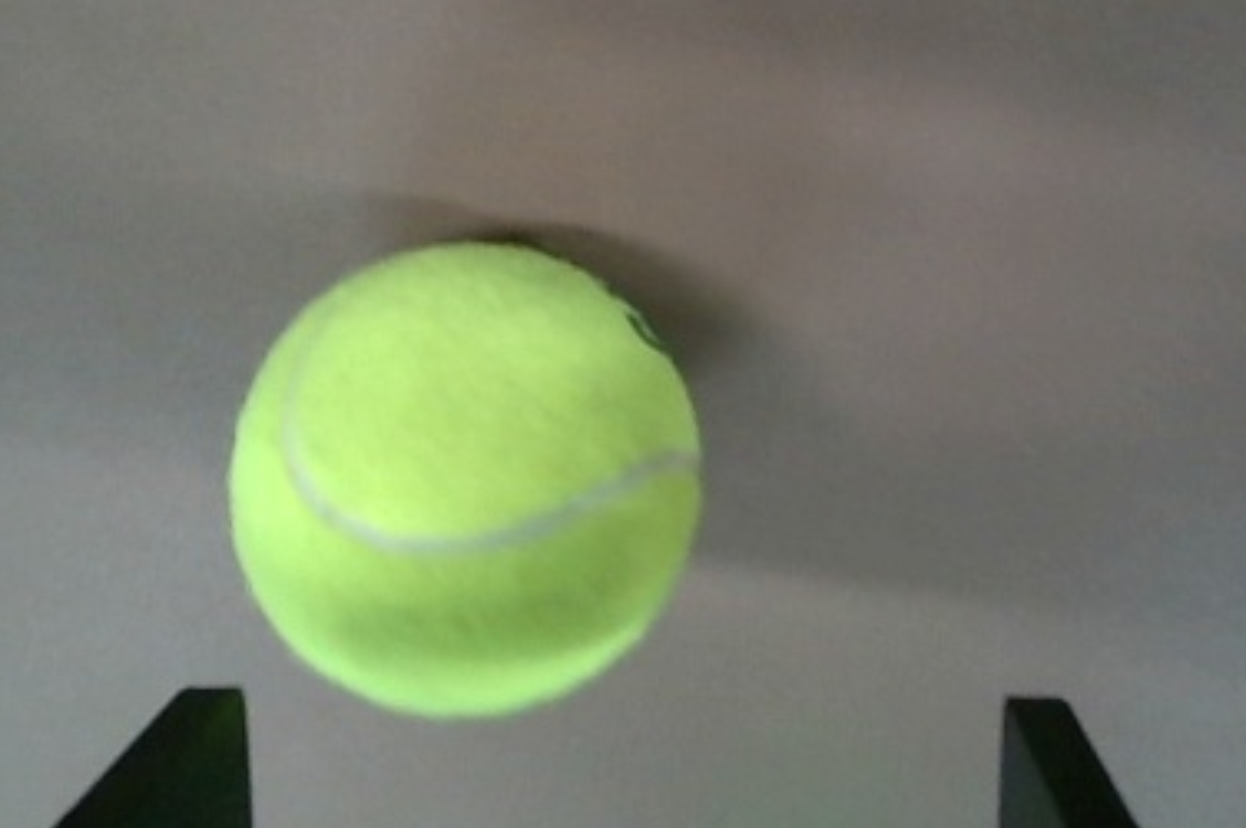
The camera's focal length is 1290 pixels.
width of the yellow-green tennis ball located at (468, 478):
6 centimetres
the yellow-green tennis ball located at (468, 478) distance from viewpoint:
15 centimetres
